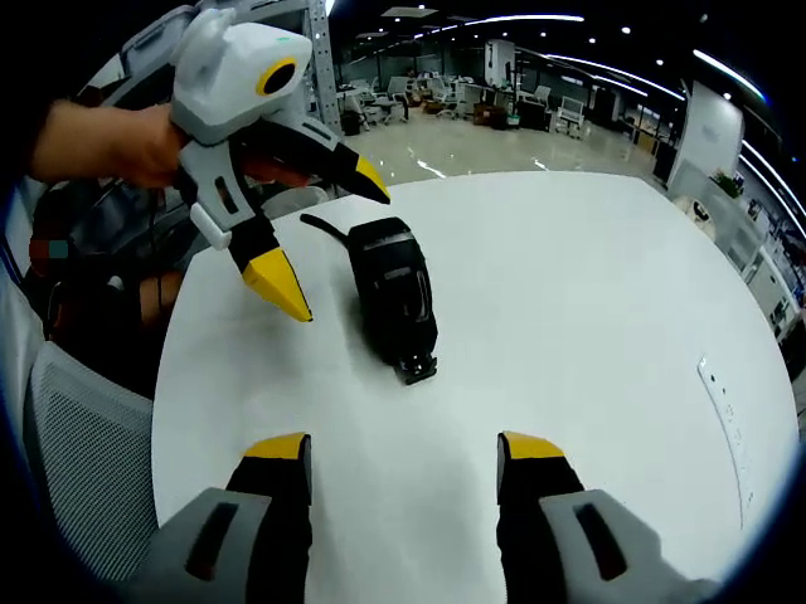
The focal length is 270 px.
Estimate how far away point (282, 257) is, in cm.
14.2
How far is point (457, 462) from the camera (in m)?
0.151
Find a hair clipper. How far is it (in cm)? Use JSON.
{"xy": [393, 296], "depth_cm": 15.7}
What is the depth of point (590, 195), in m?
0.387
